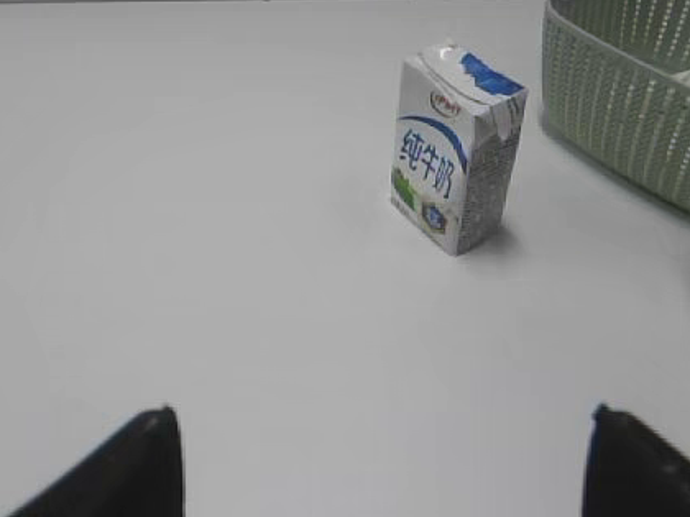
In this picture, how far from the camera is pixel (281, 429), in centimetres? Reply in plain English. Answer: Measured from the camera, pixel (281, 429) is 40.3 cm away.
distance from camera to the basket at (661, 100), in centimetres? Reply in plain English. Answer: In this image, the depth of the basket at (661, 100) is roughly 47.2 cm.
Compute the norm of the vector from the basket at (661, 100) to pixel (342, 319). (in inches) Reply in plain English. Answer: distance from the basket at (661, 100) to pixel (342, 319) is roughly 9.0 in
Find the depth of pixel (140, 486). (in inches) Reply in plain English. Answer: The camera sees pixel (140, 486) at a depth of 4.0 in.
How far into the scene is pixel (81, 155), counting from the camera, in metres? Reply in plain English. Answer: The distance between the lens and pixel (81, 155) is 0.552 m.
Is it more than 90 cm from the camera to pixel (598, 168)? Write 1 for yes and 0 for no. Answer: 0
